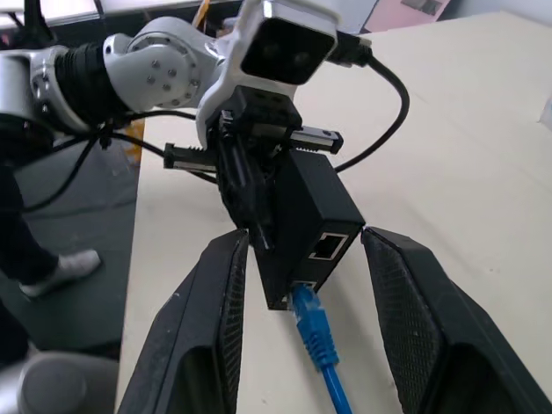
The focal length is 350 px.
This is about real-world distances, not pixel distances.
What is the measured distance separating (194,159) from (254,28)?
71 millimetres

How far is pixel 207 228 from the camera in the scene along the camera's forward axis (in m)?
0.314

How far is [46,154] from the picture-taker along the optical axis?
0.268 m

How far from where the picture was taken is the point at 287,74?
0.580 ft

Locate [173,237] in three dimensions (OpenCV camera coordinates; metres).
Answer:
(-0.092, 0.028, 0.309)

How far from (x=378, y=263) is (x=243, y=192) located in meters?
0.068

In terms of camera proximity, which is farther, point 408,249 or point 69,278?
point 69,278

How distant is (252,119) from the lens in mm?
167

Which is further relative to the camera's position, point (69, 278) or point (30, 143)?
point (69, 278)

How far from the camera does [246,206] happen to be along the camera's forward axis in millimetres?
138

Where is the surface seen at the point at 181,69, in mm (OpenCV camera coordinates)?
(-64, -93, 233)

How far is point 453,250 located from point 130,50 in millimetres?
287

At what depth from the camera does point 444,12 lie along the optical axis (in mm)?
867

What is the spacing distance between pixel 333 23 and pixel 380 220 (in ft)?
0.637

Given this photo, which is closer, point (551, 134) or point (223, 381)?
point (223, 381)

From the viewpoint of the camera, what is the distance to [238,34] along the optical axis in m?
0.166

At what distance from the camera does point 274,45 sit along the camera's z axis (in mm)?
157

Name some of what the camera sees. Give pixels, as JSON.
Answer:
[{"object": "blue Ethernet cable", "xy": [320, 341]}]
